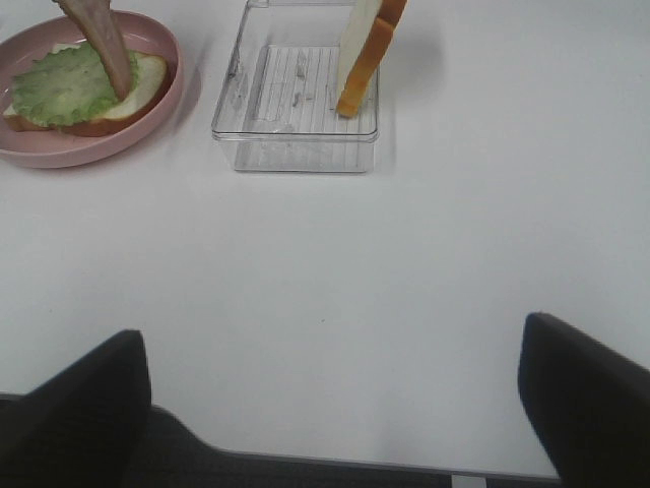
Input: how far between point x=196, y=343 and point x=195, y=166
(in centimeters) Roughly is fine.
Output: 16 centimeters
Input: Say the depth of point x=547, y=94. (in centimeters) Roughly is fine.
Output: 46 centimeters
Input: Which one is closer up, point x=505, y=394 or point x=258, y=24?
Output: point x=505, y=394
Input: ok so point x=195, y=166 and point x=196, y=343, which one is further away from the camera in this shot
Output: point x=195, y=166
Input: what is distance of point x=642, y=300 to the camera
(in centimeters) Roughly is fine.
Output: 34 centimeters
